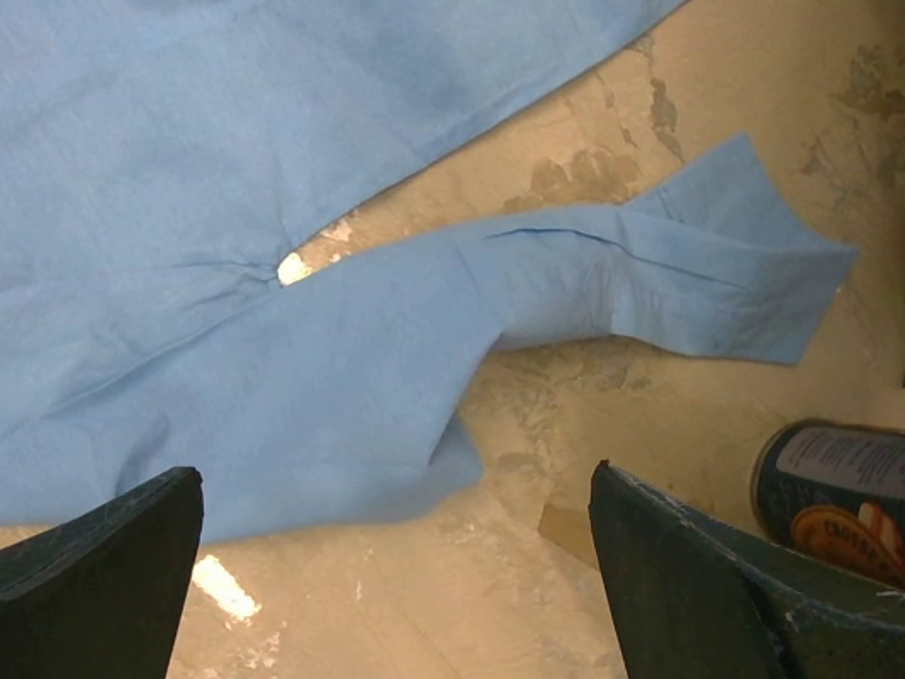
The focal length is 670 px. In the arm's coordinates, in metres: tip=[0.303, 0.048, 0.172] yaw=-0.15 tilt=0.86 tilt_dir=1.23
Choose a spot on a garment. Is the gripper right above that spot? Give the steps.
Garment: pixel (90, 168)
Going straight down, the gripper lands at: (332, 434)
Error right in the image ≈ -0.096 m
Error up in the image ≈ 0.108 m
Image right, in the arm's axes = (cos(yaw), sin(yaw)) = (cos(-0.15), sin(-0.15)) = (0.989, -0.149)
Image up, in the arm's axes = (-sin(yaw), cos(yaw)) = (0.149, 0.989)
Move = error right * image right + error up * image up = -0.096 * (0.989, -0.149) + 0.108 * (0.149, 0.989) = (-0.079, 0.121) m
Goal = tip + move = (0.303, 0.048) + (-0.079, 0.121) = (0.224, 0.169) m
Distance to move = sqrt((-0.079)^2 + 0.121^2) = 0.145 m
Lined up (within 0.02 m)? 0.145 >= 0.02, so no
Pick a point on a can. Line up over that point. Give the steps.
Can: pixel (841, 491)
Going straight down, the gripper lands at: (332, 434)
Error right in the image ≈ 0.233 m
Error up in the image ≈ -0.030 m
Image right, in the arm's axes = (cos(yaw), sin(yaw)) = (cos(-0.15), sin(-0.15)) = (0.989, -0.149)
Image up, in the arm's axes = (-sin(yaw), cos(yaw)) = (0.149, 0.989)
Move = error right * image right + error up * image up = 0.233 * (0.989, -0.149) + (-0.030) * (0.149, 0.989) = (0.226, -0.064) m
Goal = tip + move = (0.303, 0.048) + (0.226, -0.064) = (0.529, -0.016) m
Distance to move = sqrt(0.226^2 + (-0.064)^2) = 0.235 m
Lined up before the move (within 0.02 m)? 0.235 >= 0.02, so no
